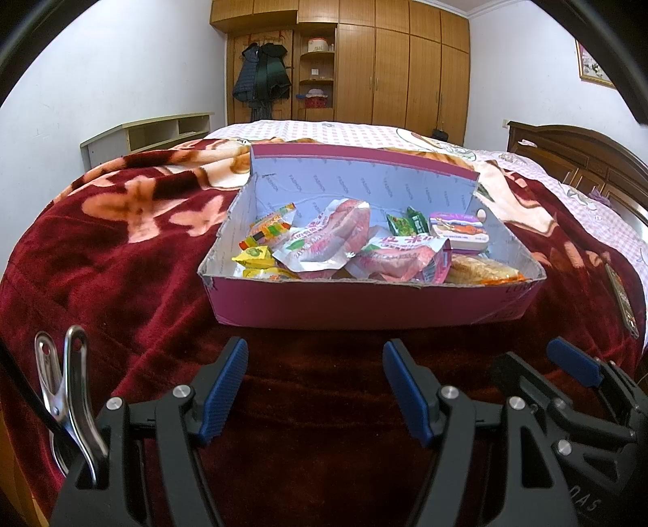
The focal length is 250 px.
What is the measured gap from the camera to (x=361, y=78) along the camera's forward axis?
6.556ft

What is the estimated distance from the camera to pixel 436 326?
167mm

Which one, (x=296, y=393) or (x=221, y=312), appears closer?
(x=296, y=393)

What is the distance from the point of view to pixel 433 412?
0.214 ft

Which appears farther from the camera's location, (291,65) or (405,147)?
(291,65)

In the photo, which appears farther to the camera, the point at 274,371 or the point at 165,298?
the point at 165,298

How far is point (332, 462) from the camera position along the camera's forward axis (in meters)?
0.103

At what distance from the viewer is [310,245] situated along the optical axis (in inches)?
6.16

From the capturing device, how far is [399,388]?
0.092 meters

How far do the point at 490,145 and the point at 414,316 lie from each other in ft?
9.034

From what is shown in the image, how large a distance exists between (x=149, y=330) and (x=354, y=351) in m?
0.150

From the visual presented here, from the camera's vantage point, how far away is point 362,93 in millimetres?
2106

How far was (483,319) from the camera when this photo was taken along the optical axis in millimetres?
166

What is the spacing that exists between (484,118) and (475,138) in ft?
0.999

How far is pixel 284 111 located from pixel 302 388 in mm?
3396

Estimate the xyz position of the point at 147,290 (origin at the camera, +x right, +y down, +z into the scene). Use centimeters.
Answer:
(-14.4, 1.2, 18.1)

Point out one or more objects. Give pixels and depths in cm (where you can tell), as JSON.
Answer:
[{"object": "metal clip", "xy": [65, 381]}, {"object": "blanket", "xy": [122, 276], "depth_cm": 17.7}, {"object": "box", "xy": [365, 308], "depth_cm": 15.0}]

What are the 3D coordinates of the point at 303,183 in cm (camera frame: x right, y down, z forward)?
(-1.0, -10.3, 26.2)
